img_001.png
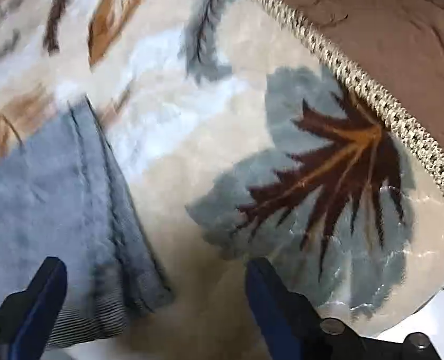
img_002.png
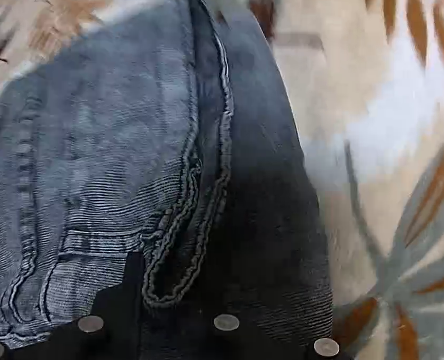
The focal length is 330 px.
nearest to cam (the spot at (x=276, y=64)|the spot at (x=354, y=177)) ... the spot at (x=354, y=177)
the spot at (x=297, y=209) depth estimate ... 5.4 in
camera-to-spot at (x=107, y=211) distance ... 5.8 in
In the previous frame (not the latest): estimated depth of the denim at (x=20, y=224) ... 8.6 in
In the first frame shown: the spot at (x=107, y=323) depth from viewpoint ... 6.3 in
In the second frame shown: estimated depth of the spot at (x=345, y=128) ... 5.8 in
